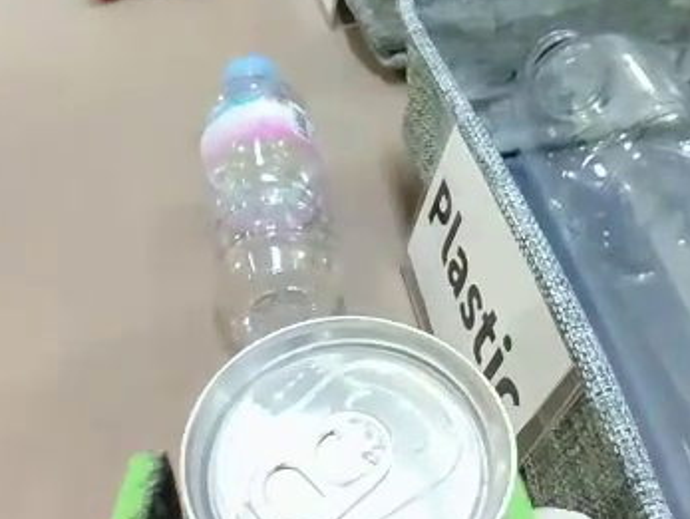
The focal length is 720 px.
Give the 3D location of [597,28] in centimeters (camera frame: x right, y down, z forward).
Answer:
(12.7, -11.5, 33.3)

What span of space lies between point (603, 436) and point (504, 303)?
0.215 ft

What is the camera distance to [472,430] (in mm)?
116

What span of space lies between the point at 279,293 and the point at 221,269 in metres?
0.030

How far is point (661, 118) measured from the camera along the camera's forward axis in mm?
264

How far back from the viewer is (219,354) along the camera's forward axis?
282 millimetres

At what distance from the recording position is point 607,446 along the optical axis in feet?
0.516

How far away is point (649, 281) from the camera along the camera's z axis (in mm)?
289

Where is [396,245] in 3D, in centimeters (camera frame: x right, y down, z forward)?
(2.3, -0.6, 32.0)

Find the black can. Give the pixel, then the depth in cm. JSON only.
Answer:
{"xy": [345, 476], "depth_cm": 11.0}

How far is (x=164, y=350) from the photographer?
28.4 cm

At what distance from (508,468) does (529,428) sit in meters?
0.101

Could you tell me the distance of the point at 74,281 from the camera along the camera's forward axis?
0.313m

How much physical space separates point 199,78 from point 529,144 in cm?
20.3

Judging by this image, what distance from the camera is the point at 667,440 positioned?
9.37 inches

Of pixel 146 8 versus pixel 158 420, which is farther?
pixel 146 8

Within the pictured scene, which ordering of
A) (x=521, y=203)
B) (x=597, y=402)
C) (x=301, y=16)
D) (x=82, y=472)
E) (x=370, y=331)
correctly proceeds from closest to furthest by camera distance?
(x=370, y=331) < (x=597, y=402) < (x=521, y=203) < (x=82, y=472) < (x=301, y=16)

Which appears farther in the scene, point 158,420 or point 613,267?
point 613,267
